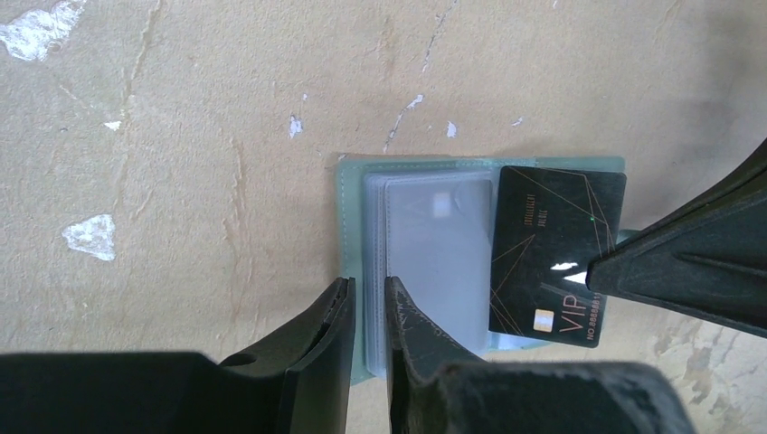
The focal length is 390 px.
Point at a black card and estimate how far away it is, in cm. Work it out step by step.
Location: (557, 214)
Opposite edges: (540, 338), (564, 170)
Span in the image = sqrt((564 - 540)^2 + (338 - 170)^2) = 170 px
Real span: about 8.2 cm
Depth = focal length * real span / span in the image = 390 * 8.2 / 170 = 18.8 cm
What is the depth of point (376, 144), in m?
0.17
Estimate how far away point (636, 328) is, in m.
0.25
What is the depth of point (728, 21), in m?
0.23
